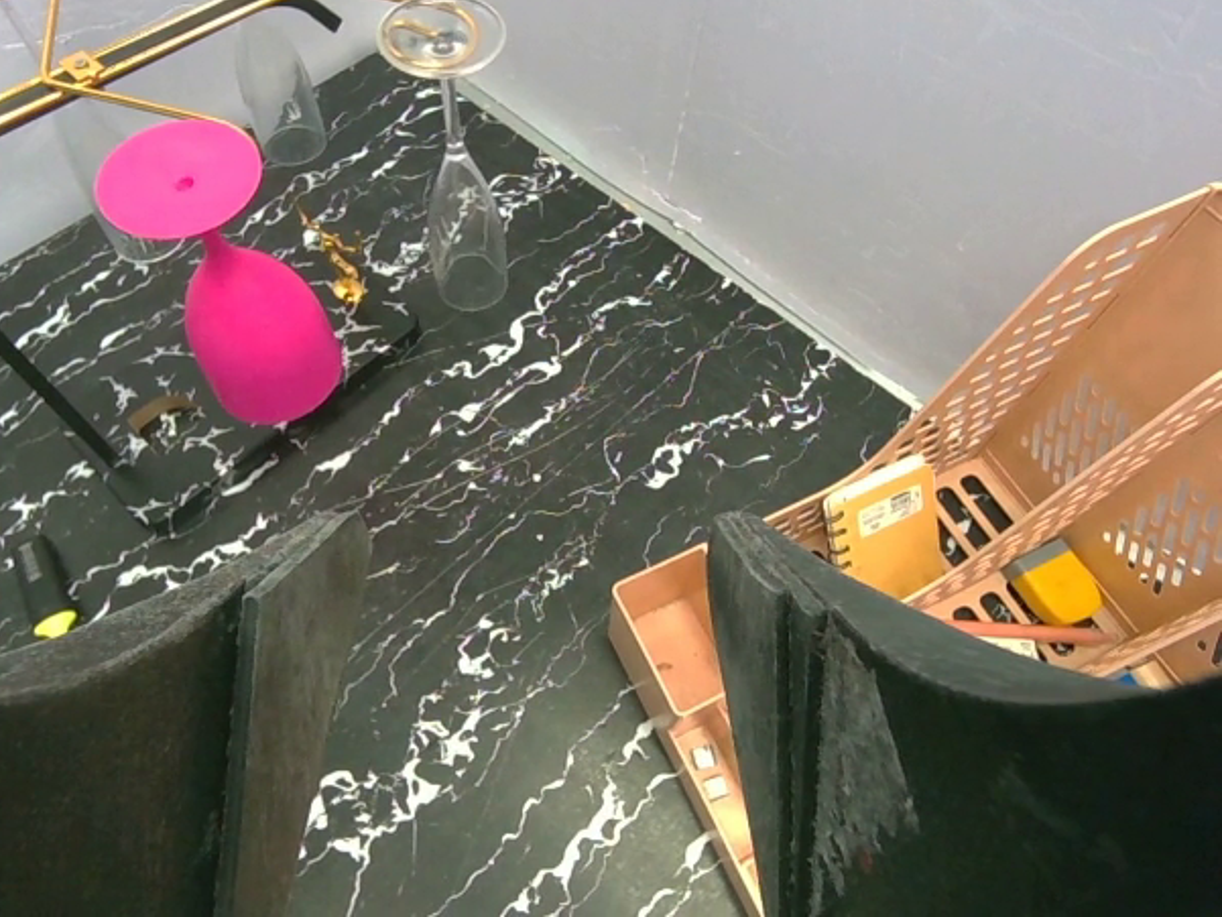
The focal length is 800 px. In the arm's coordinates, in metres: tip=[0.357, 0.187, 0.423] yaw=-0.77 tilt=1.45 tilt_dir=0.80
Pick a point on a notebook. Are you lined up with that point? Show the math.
Notebook: at (881, 519)
Where the gripper would land, going straight down: (560, 818)
Offset right in the picture ≈ 0.210 m
Offset up in the picture ≈ 0.162 m
Picture right, in the arm's axes = (cos(yaw), sin(yaw)) = (cos(-0.77), sin(-0.77)) = (0.718, -0.696)
Picture up, in the arm's axes = (-sin(yaw), cos(yaw)) = (0.696, 0.718)
Move = offset right × picture right + offset up × picture up = 0.210 × (0.718, -0.696) + 0.162 × (0.696, 0.718) = (0.264, -0.030) m
Goal = tip + move = (0.357, 0.187) + (0.264, -0.030) = (0.621, 0.157) m
Length of the move = √(0.264² + (-0.030)²) = 0.266 m
Lined up (within 0.02 m)? 0.266 ≥ 0.02, so no
